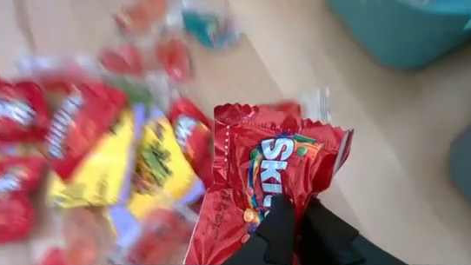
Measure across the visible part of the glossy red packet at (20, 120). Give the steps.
Real size ≈ 5.2 cm
Edge pixels: (20, 82), (20, 142)
Size in the image = 142 − 82 = 60 px
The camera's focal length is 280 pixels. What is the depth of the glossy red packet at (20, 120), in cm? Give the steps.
Distance from the camera = focal length × real size / size in the image = 280 × 5.2 / 60 = 24.3 cm
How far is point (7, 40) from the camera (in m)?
0.287
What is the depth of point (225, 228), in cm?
11.1
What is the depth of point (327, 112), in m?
0.213
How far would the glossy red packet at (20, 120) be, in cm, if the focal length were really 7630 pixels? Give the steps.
Distance from the camera = focal length × real size / size in the image = 7630 × 5.2 / 60 = 661.3 cm
